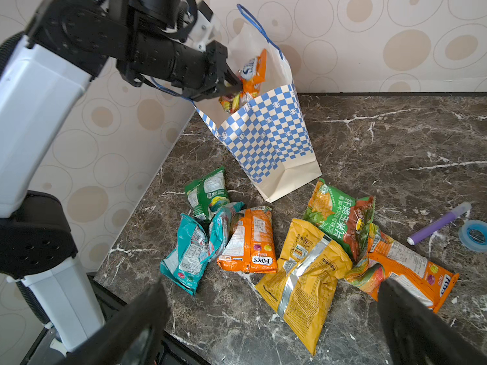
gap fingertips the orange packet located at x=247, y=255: 39.7 centimetres
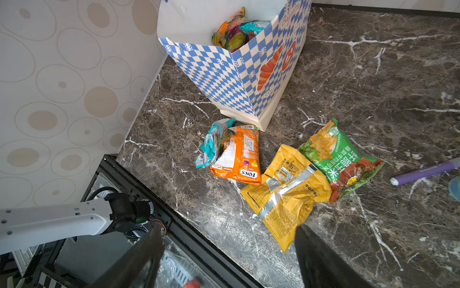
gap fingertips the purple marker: 41.7 centimetres
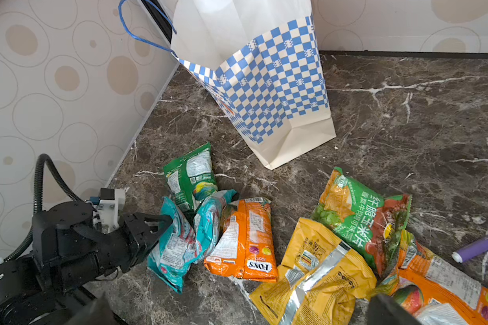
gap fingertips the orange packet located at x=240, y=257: 38.1 centimetres
